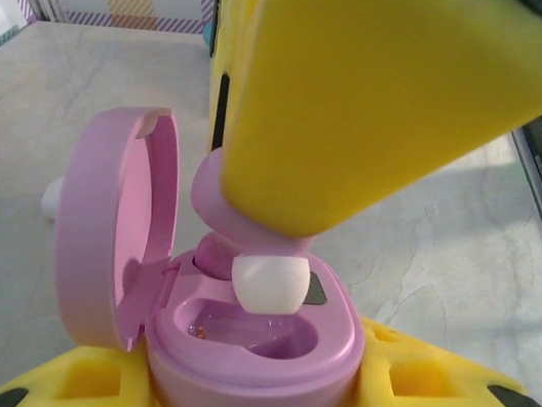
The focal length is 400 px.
How much distance separates the camera from the empty socket at 274,335? Round it. Answer: about 7 centimeters
Okay, the surface at 489,318 versus the surface at 134,134: which one's closer to the camera? Answer: the surface at 134,134
Estimate the camera's range to the surface at 540,293. Round it. Answer: about 32 centimeters
